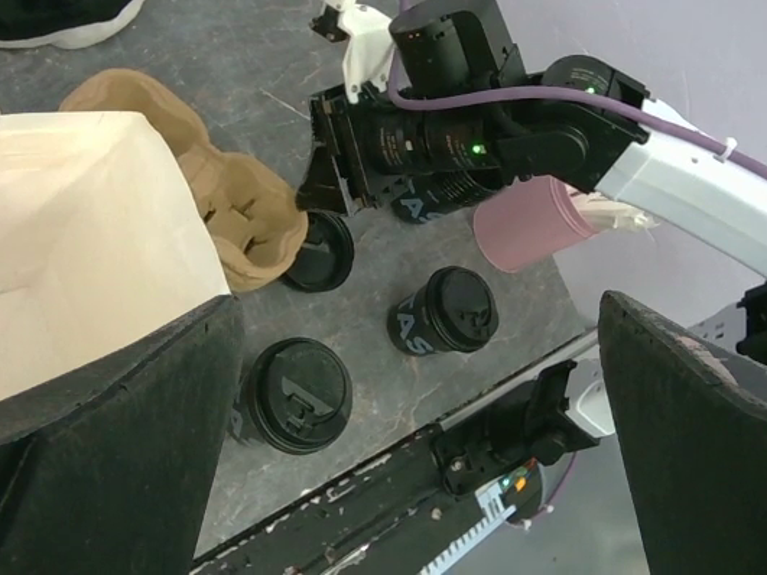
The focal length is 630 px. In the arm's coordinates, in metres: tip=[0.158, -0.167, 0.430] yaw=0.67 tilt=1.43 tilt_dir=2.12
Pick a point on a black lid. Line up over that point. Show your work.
Black lid: at (302, 383)
Where the gripper would land: (40, 486)
Gap right in the image ≈ 0.146 m
Gap up in the image ≈ 0.076 m
Image right, in the arm's axes = (cos(yaw), sin(yaw)) = (cos(0.67), sin(0.67)) = (0.784, 0.621)
Image up, in the arm's axes = (-sin(yaw), cos(yaw)) = (-0.621, 0.784)
Move = gap right × image right + gap up × image up = 0.146 × (0.784, 0.621) + 0.076 × (-0.621, 0.784) = (0.067, 0.150) m
Goal = tip + move = (0.158, -0.167) + (0.067, 0.150) = (0.225, -0.017) m
Distance to move = √(0.067² + 0.150²) = 0.164 m
Already lined up (within 0.02 m)? 0.164 ≥ 0.02, so no
